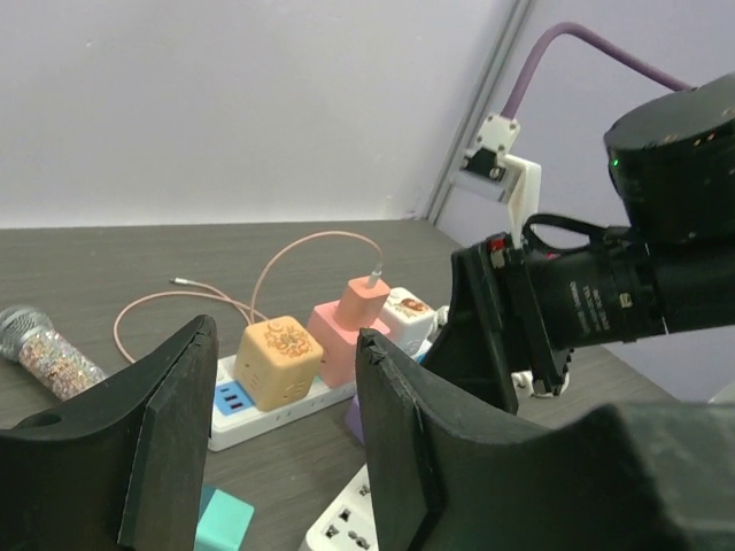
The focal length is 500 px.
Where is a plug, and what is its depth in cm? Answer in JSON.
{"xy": [280, 352], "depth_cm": 41.6}
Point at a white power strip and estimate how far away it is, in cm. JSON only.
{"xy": [351, 527], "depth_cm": 36.0}
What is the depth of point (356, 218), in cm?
98.7
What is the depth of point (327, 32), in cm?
73.4
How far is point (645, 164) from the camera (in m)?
0.227
